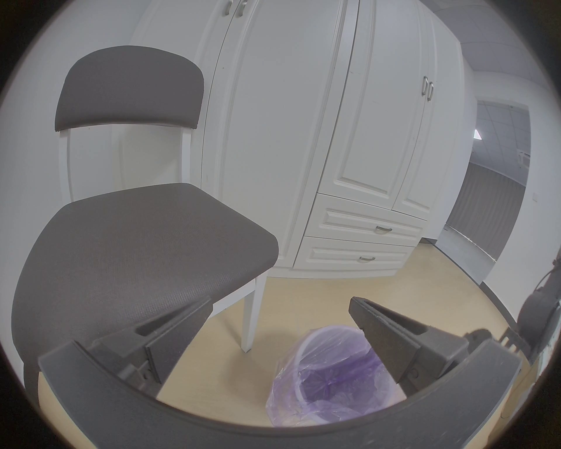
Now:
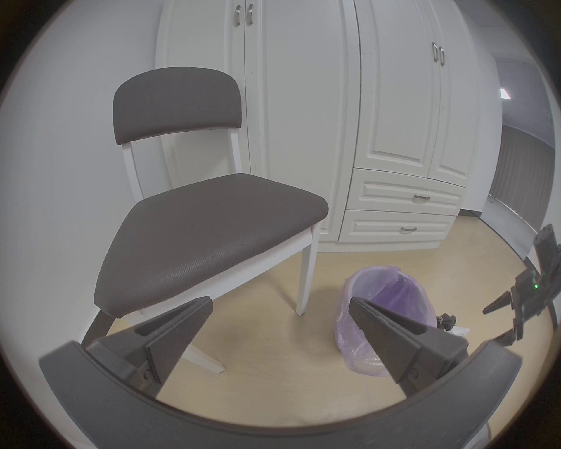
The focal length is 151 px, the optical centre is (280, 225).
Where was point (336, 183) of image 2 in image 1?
[296, 207]
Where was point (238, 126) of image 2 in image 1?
[194, 127]
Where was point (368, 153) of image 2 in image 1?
[335, 179]
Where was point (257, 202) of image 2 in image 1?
[182, 236]
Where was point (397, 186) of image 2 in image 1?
[360, 216]
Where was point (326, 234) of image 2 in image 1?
[280, 259]
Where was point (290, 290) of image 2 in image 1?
[235, 321]
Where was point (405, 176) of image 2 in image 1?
[370, 207]
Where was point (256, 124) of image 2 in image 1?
[215, 128]
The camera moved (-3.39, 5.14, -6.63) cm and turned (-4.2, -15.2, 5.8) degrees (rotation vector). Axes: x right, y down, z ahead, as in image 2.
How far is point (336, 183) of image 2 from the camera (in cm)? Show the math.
In image 1: (296, 207)
Lens distortion: small
With the camera's turn undone = (296, 207) rotated by (4.2, 15.2, -5.8) degrees = (336, 190)
Disparity in y = 190 - 183 = 7 px, too small to triangulate
Depth ≈ 57.3 cm
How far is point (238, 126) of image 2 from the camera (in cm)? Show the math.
In image 1: (194, 127)
Lens distortion: too large to triangulate
Depth ≈ 44.5 cm
